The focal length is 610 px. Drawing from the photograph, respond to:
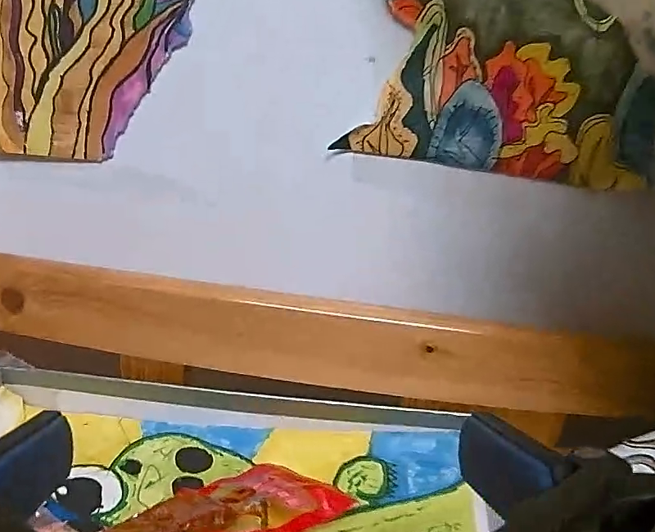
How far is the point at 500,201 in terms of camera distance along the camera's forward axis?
0.418m

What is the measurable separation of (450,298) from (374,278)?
5.8 cm

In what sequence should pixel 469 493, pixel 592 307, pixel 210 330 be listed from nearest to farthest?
1. pixel 469 493
2. pixel 210 330
3. pixel 592 307

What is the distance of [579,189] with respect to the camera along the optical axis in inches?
16.21

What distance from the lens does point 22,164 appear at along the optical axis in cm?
42.8

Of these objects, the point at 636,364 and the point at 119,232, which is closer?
the point at 636,364

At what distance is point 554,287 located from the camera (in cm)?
43.2

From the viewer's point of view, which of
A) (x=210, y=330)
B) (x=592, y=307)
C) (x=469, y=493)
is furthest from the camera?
(x=592, y=307)

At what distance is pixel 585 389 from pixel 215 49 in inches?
13.50

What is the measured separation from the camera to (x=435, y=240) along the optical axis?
16.88 inches

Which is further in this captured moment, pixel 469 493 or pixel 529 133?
pixel 529 133

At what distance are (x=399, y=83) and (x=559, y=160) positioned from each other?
0.126m

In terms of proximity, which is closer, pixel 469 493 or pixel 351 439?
pixel 469 493

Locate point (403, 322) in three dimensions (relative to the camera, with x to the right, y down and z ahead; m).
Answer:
(0.047, 0.035, 0.374)

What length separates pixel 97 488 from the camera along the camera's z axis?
344mm

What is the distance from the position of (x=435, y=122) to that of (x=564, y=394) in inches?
8.00

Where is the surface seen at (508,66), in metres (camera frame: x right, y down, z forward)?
(0.127, -0.137, 0.392)

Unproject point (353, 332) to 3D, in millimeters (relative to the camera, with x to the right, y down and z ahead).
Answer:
(16, 41, 377)

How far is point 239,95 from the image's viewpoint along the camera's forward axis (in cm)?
40.8

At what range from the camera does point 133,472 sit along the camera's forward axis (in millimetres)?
358

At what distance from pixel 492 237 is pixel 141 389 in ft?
0.877

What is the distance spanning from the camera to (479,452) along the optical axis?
4.95 inches

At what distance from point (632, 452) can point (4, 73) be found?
51.0 centimetres
